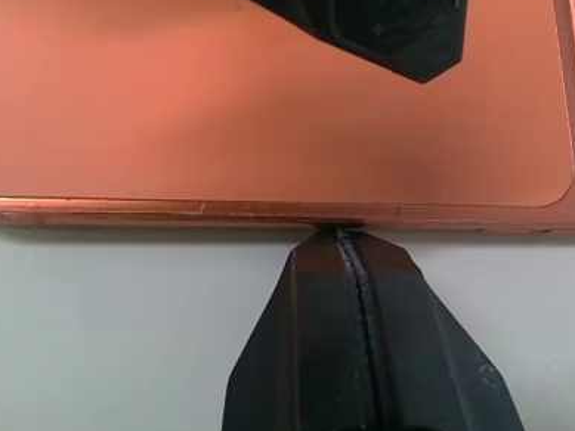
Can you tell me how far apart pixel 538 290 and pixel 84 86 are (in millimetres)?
87

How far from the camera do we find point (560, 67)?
0.10m

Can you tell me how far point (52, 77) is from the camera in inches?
3.40

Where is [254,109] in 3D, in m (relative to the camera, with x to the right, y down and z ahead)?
(-0.005, -0.016, 0.089)

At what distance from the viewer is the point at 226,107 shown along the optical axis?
0.293ft

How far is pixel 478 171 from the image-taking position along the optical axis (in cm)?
9.5

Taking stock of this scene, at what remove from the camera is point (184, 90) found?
0.09 m

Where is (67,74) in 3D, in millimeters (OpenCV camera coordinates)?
(-33, -21, 87)

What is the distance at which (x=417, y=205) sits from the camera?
0.09 meters

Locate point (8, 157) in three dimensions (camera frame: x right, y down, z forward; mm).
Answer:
(-40, -8, 84)

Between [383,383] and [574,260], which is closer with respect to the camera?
[383,383]

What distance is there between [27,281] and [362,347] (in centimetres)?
5.5

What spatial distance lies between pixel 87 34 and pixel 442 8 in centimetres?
5.4

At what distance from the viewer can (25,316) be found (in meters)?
0.09

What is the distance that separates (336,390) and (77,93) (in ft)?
0.19

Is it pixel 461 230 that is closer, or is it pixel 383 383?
pixel 383 383

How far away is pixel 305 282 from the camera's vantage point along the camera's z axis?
2.86 inches

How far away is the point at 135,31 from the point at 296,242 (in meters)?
0.04

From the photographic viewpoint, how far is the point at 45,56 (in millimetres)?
86
